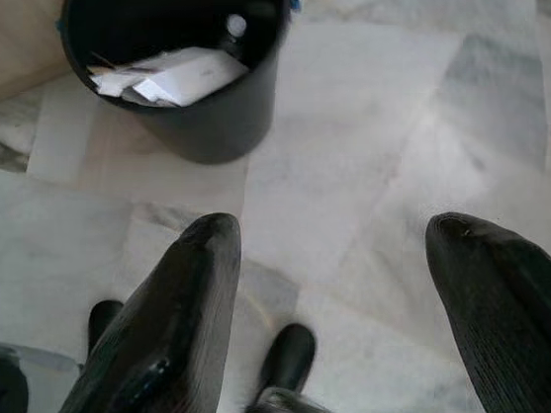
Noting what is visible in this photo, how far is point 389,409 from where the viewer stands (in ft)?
2.194

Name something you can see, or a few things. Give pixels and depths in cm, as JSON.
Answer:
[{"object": "trash", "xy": [169, 75], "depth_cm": 54.8}]

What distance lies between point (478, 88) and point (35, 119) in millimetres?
890

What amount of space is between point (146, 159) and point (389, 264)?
0.496 metres

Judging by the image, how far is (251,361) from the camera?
686mm

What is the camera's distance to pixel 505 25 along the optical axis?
31.61 inches

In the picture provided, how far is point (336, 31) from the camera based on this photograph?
2.633 ft

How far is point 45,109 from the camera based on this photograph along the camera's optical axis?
32.07 inches

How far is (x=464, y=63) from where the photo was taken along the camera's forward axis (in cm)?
78.5

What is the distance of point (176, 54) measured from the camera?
0.635 meters

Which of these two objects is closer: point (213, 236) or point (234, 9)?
point (213, 236)

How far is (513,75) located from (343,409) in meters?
0.703

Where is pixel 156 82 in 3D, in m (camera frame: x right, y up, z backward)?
(-0.158, 0.165, -0.527)

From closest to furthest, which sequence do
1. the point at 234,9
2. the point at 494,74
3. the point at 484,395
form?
the point at 484,395 < the point at 234,9 < the point at 494,74

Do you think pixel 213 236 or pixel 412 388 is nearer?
pixel 213 236

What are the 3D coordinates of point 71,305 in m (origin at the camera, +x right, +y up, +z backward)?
(-0.371, -0.181, -0.728)

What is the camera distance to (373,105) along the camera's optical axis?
2.528 feet

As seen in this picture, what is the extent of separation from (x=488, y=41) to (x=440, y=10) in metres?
0.114
